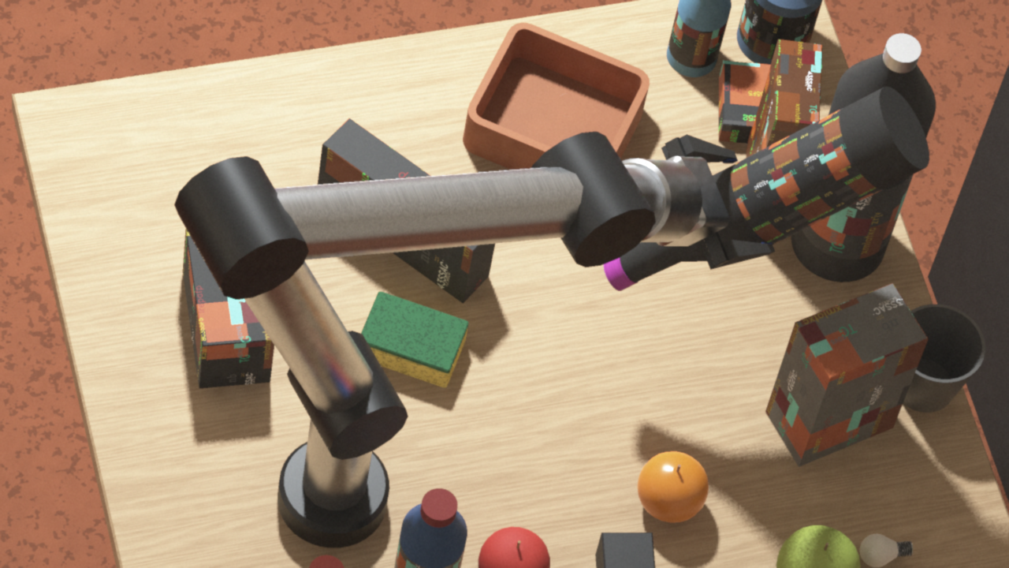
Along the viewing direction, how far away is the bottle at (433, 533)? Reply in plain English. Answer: The bottle at (433, 533) is at a depth of 3.22 m.
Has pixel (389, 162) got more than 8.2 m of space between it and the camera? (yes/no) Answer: no
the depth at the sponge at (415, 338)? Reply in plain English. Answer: The distance from the camera to the sponge at (415, 338) is 3.43 m.
